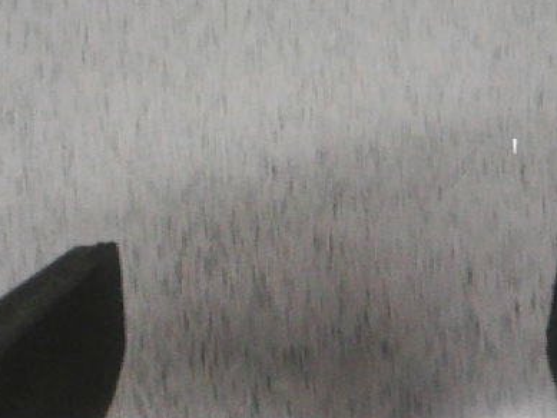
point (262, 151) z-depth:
28 centimetres.
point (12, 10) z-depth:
30 centimetres.
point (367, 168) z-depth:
27 centimetres.
